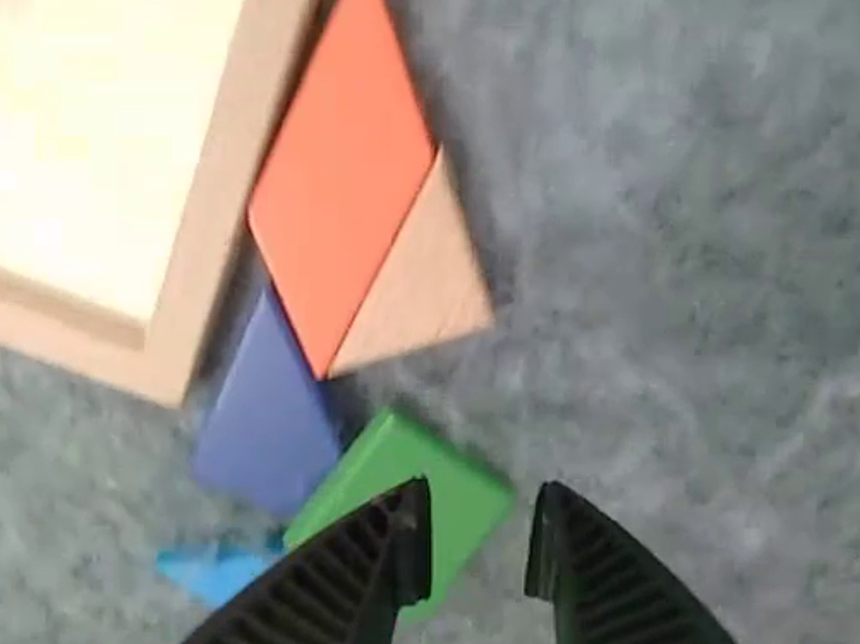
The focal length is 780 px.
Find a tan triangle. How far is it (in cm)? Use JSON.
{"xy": [426, 296], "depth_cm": 14.4}
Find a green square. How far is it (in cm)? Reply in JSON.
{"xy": [448, 473], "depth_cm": 15.8}
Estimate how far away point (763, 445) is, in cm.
16.2
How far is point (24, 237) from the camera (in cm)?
14.7
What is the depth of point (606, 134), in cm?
13.8
